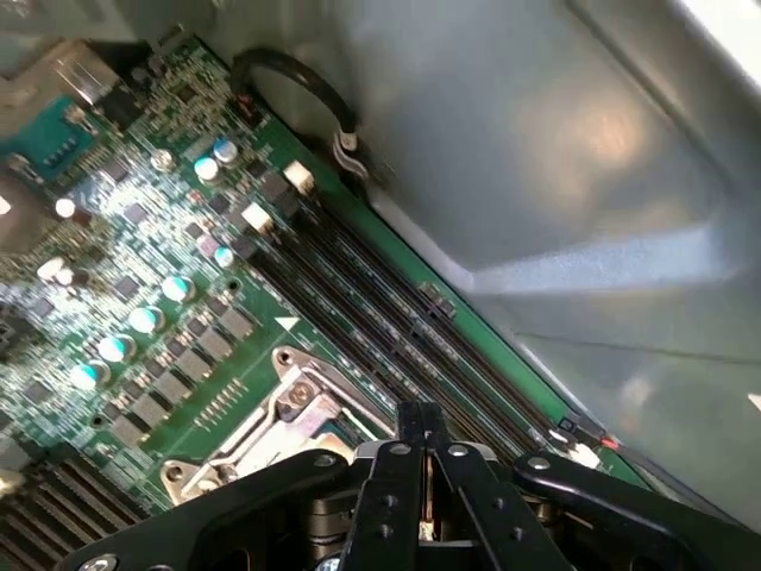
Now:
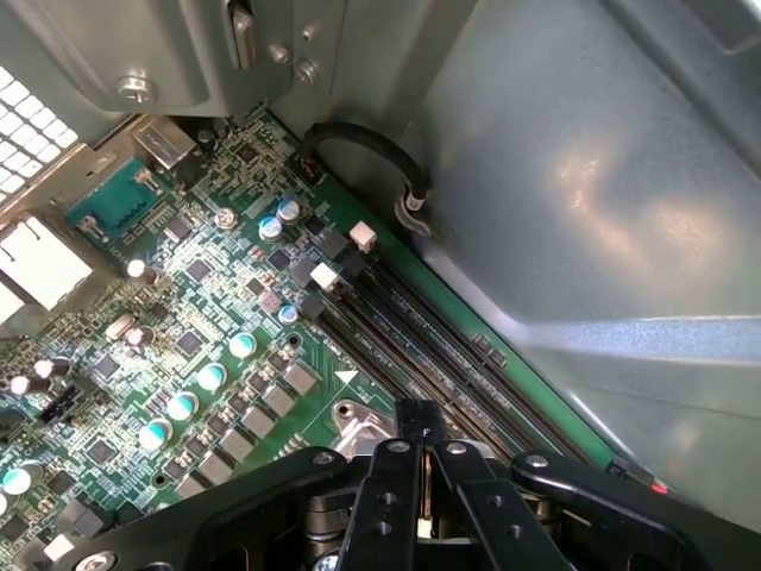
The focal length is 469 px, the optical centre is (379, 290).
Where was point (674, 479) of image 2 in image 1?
[627, 435]
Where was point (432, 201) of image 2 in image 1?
[367, 140]
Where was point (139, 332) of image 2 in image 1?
[70, 273]
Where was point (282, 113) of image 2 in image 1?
[222, 52]
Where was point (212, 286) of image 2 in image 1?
[150, 229]
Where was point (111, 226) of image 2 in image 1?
[43, 166]
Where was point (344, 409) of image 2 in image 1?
[284, 356]
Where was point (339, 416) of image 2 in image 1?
[279, 363]
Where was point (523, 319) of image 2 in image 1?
[470, 266]
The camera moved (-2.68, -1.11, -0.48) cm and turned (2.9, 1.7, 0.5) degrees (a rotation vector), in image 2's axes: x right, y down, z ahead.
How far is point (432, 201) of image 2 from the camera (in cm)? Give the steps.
Match in image 1: (367, 140)
Lens distortion: small
Without the rotation = (367, 140) rotated by (-2.9, -1.7, -0.5) degrees = (352, 166)
Shift in x = 352 - 432 = -80 px
Pixels from centre = 352 - 379 = -27 px
Depth = (focal length · move right - pixels from centre · move ahead) / shift = (469 · (-2.68) - (-27) · (-0.48)) / (-80) = (-1256.92 - 12.96) / (-80) = -1269.88 / (-80) = 15.9 cm
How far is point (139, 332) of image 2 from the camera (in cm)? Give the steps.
Match in image 1: (70, 273)
Lens distortion: small
Without the rotation = (70, 273) rotated by (-2.9, -1.7, -0.5) degrees = (50, 299)
Shift in x = 50 - 139 = -89 px
Pixels from centre = 50 - 379 = -329 px
Depth = (focal length · move right - pixels from centre · move ahead) / shift = (469 · (-2.68) - (-329) · (-0.48)) / (-89) = (-1256.92 - 157.92) / (-89) = -1414.84 / (-89) = 15.9 cm
